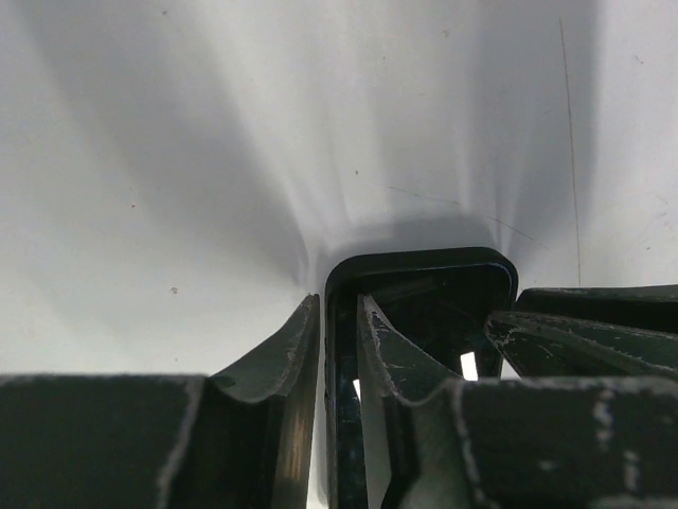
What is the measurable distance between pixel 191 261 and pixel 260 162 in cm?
4.2

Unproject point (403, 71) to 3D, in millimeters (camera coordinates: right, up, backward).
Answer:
(20, 57, -130)

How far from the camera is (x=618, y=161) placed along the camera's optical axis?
16.0 cm

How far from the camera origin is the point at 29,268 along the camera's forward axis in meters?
0.133

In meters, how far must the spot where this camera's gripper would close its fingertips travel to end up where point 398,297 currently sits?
0.024

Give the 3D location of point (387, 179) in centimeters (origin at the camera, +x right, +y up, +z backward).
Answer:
(1.6, 2.5, -14.4)

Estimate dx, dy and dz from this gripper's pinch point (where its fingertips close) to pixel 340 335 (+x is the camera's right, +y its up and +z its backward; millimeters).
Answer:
(2, -13, -3)

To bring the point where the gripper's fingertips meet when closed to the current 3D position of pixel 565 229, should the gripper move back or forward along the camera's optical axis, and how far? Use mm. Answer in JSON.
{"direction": "forward", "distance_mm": 19}

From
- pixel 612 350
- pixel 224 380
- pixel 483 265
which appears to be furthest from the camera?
pixel 483 265

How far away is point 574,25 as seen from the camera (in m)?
0.135

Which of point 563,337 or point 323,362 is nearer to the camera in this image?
point 563,337

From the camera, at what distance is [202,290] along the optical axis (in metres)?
0.148

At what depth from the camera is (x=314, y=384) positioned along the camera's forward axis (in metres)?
0.133

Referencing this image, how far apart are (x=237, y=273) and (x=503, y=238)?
10.4 cm

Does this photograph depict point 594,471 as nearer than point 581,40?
Yes

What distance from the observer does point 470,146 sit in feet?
0.476

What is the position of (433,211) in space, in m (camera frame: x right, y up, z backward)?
(0.034, 0.015, -0.153)

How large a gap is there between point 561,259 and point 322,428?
0.420ft

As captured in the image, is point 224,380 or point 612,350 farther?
point 612,350

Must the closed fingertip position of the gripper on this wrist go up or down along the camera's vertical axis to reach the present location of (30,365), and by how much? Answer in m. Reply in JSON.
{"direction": "down", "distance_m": 0.023}

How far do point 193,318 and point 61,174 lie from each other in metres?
0.063

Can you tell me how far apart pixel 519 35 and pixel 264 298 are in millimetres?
124

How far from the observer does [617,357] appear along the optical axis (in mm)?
105

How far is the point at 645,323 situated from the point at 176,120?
0.155 meters

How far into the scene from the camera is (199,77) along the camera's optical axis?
119 millimetres

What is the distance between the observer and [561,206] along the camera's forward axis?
16.3 cm

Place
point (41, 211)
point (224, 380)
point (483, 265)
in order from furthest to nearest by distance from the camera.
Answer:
1. point (483, 265)
2. point (41, 211)
3. point (224, 380)
